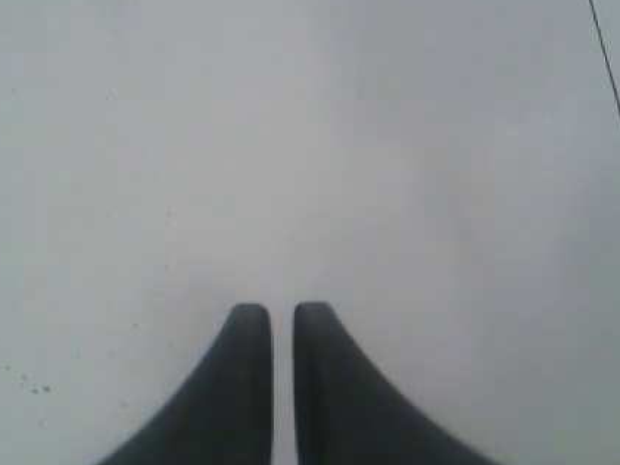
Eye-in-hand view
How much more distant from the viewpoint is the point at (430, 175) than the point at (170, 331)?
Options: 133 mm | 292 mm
133 mm
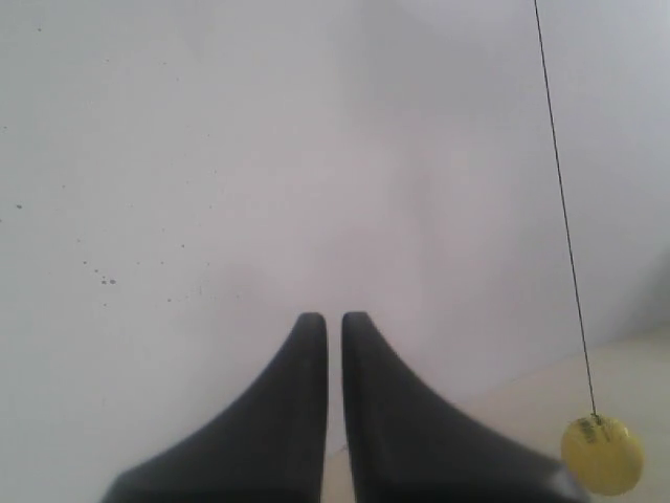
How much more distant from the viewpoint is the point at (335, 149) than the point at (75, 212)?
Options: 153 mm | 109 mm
153 mm
